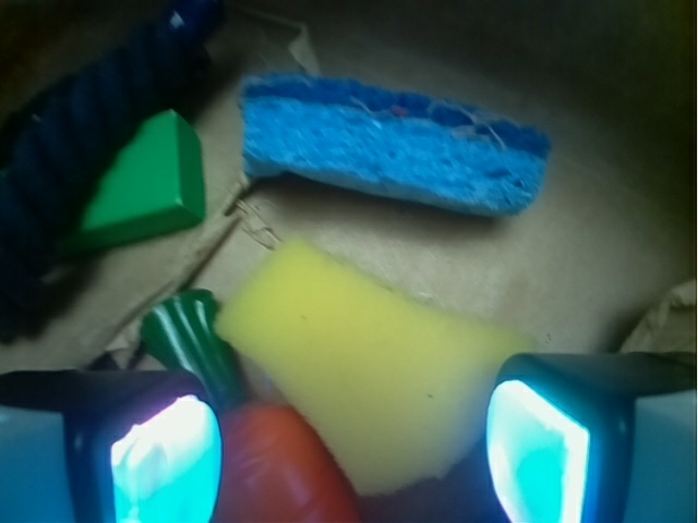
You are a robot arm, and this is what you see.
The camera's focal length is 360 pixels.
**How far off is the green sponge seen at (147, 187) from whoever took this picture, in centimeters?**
9.1 cm, roughly.

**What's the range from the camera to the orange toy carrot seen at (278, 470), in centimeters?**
The camera is 7.1 cm from the orange toy carrot seen at (278, 470).

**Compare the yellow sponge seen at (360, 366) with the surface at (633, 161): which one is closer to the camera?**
The closer one is the yellow sponge seen at (360, 366).

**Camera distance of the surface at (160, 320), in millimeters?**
Somewhere near 84 mm.

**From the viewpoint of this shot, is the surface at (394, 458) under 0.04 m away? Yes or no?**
No

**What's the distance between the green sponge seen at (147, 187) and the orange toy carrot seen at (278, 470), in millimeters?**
Roughly 74 mm.

